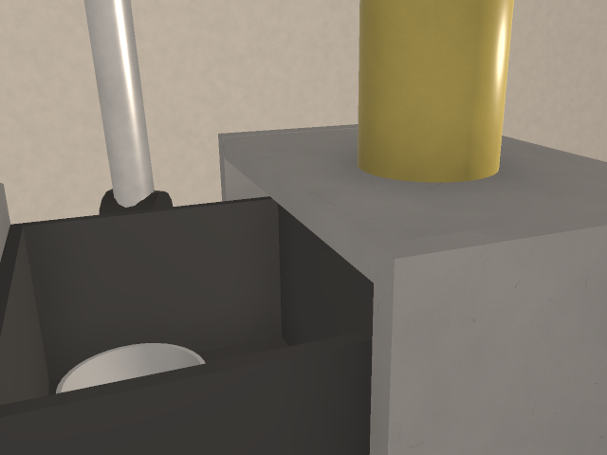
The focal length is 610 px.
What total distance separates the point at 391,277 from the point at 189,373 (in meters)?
0.085

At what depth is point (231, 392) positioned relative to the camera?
240mm

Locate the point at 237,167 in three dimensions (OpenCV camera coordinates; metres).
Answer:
(-0.046, -0.042, 0.427)

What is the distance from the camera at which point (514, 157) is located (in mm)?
379

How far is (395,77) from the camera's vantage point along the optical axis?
0.313 metres

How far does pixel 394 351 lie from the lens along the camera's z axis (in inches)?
9.02

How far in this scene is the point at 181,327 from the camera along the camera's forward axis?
0.471 metres

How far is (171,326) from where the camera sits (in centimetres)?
46.8

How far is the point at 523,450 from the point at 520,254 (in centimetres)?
9.8

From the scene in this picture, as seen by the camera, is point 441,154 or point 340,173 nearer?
point 441,154

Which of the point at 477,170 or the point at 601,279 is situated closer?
the point at 601,279

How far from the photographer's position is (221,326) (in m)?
0.483

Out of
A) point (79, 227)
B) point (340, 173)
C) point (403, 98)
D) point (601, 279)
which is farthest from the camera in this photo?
point (79, 227)

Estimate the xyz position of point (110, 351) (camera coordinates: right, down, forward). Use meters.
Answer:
(-0.132, 0.085, 0.422)

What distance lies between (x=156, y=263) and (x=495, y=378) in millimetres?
275

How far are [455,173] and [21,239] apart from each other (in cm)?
27.1

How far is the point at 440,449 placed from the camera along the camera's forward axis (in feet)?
0.831
